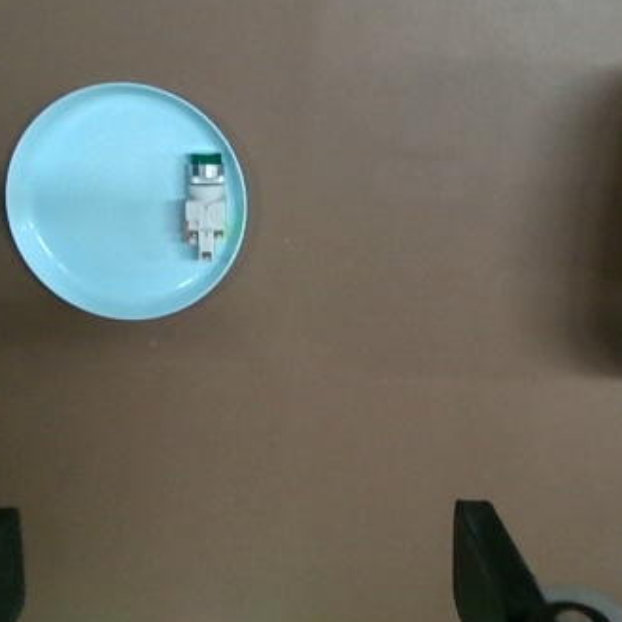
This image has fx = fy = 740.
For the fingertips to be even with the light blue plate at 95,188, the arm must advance 41.7 cm.
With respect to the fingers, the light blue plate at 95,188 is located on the left.
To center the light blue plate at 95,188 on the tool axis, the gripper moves 14.1 cm to the left and 7.0 cm up.
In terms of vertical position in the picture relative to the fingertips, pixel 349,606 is further down.
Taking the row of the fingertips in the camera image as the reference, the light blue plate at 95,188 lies above it.
